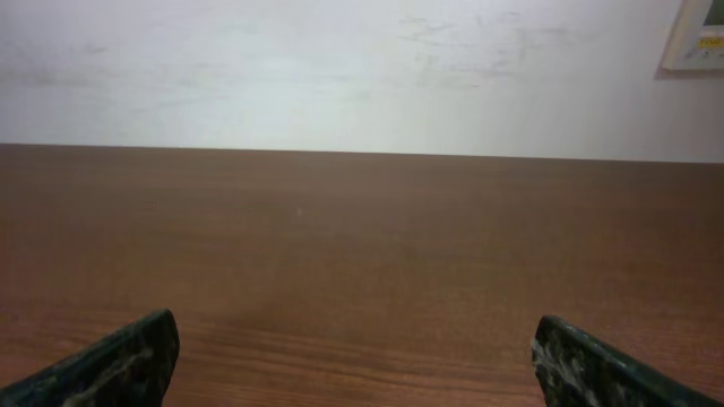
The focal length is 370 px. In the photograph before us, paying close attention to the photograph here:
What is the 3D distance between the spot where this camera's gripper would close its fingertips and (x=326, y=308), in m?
0.243

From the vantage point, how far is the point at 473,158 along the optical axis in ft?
1.961

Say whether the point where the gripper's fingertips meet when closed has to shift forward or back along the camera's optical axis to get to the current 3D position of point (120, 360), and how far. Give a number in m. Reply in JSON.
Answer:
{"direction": "back", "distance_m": 0.023}

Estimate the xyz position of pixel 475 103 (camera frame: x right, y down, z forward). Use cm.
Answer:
(17.9, -15.1, 56.4)

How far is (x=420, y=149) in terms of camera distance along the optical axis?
24.15 inches

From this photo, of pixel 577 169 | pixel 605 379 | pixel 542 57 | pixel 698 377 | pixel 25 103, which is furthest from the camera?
pixel 25 103

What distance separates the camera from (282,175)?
0.563 meters

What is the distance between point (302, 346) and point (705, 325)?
332 mm

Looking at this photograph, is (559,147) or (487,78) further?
(559,147)

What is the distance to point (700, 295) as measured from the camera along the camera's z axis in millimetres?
329

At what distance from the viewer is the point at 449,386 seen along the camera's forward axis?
261mm

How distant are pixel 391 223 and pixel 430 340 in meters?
0.173

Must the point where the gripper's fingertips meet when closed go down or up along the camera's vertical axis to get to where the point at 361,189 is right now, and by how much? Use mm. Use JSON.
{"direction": "up", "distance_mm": 52}

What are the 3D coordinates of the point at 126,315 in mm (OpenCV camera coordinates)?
(-209, 103, 327)

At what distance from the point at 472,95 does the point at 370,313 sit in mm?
387

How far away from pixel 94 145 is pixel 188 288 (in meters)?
0.519

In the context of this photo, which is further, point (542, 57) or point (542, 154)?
point (542, 154)

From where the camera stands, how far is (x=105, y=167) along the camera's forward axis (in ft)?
1.989

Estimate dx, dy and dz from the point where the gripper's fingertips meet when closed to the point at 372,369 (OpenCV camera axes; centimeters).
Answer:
(1.0, 9.1, 18.0)

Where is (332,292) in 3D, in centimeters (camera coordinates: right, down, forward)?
(-2.6, 8.6, 34.7)

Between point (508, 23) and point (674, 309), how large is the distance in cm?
39.5

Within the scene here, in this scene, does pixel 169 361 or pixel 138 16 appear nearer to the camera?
pixel 169 361

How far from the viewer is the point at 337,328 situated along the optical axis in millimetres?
309

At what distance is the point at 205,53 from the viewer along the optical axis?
58.0cm

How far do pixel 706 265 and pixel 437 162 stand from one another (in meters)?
0.341

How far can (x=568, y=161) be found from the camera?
0.584m

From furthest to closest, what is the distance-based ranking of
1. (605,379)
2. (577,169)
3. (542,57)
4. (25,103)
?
(25,103) → (577,169) → (542,57) → (605,379)
